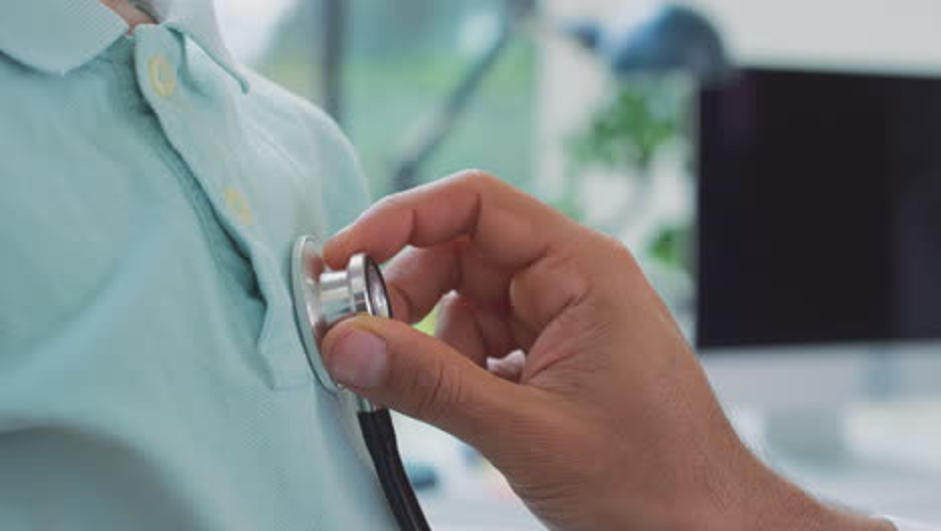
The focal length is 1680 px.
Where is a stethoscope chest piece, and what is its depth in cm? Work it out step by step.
Pixel: (332, 298)
Endpoints: (316, 242), (320, 383)
Apparent size = √((320 - 316)² + (383 - 242)²) = 141 px
True size ≈ 4.3 cm
Depth = focal length · true size / apparent size = 1680 · 4.3 / 141 = 51.2 cm
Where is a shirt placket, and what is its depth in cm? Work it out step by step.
Pixel: (220, 180)
Endpoints: (155, 27), (304, 381)
Apparent size = √((304 - 155)² + (381 - 27)²) = 384 px
True size ≈ 11.2 cm
Depth = focal length · true size / apparent size = 1680 · 11.2 / 384 = 49.0 cm
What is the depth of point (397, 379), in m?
0.517
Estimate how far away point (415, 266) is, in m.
0.636
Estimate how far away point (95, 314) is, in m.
0.444
